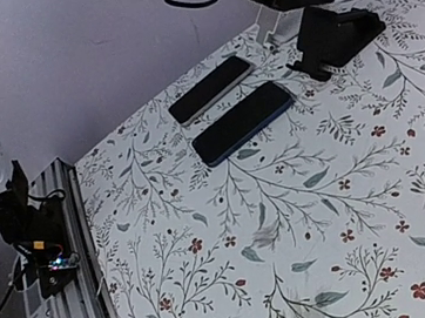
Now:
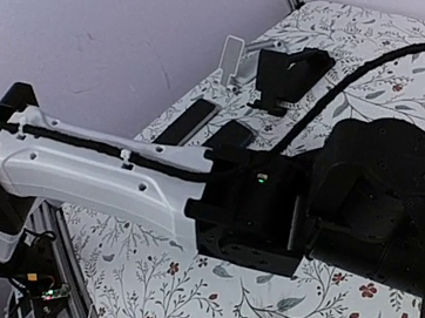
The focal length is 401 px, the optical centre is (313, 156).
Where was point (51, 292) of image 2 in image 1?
[58, 262]
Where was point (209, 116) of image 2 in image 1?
[242, 76]
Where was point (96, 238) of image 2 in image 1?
[111, 204]
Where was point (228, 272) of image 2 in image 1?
[259, 256]
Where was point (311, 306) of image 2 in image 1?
[355, 304]
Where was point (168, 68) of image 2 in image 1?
[198, 21]
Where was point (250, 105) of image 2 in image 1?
[289, 66]
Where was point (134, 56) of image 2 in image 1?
[162, 7]
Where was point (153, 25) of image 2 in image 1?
out of view
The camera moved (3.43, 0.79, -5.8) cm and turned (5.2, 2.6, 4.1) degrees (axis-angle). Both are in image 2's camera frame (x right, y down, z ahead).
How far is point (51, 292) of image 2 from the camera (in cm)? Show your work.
Match in image 1: (58, 262)
Lens distortion: too large to triangulate
Estimated depth ≈ 49.6 cm
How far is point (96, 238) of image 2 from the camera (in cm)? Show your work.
Match in image 1: (111, 204)
Lens distortion: too large to triangulate
Estimated depth ≈ 57.1 cm
